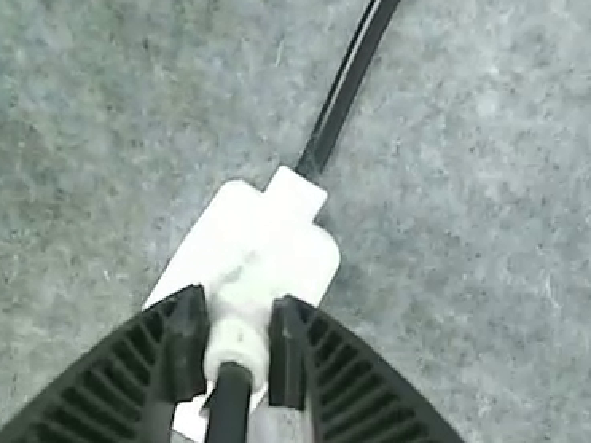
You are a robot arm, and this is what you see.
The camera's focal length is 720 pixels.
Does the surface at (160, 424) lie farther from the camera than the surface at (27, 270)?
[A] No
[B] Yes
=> [A]
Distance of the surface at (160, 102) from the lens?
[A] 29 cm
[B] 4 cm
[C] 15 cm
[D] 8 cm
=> [C]
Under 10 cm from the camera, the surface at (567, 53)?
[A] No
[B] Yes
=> [A]
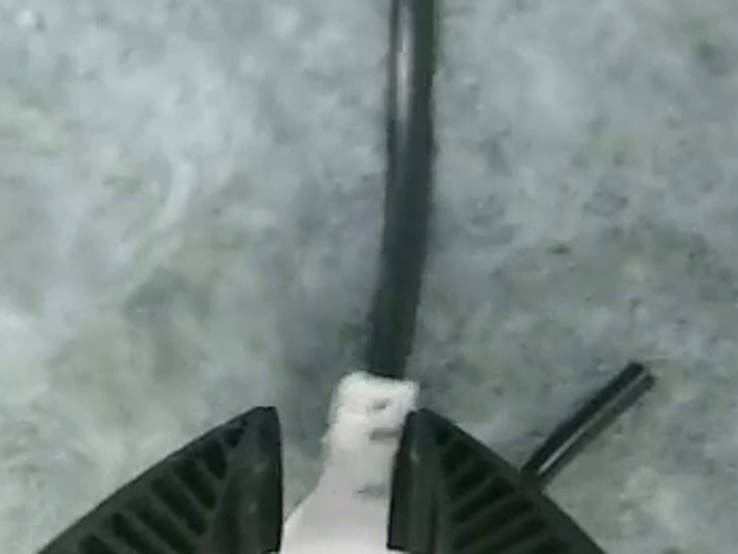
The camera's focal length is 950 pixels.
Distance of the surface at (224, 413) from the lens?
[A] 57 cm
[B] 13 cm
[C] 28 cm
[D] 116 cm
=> [B]
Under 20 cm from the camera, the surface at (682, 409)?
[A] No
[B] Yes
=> [B]
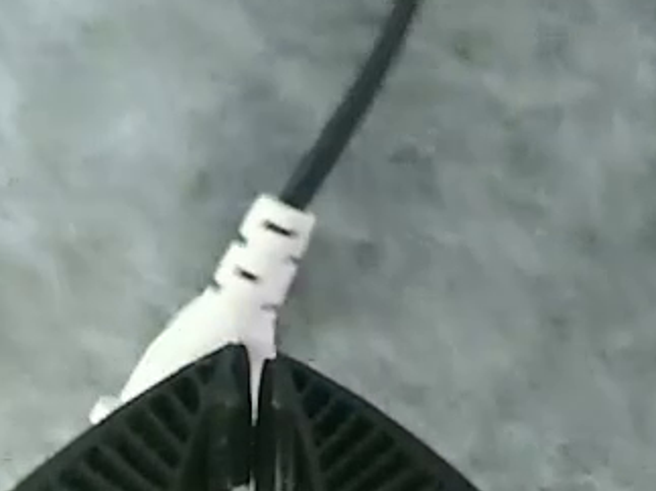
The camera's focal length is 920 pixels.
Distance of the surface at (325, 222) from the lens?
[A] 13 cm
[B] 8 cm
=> [A]
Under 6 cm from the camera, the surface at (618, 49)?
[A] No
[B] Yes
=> [A]
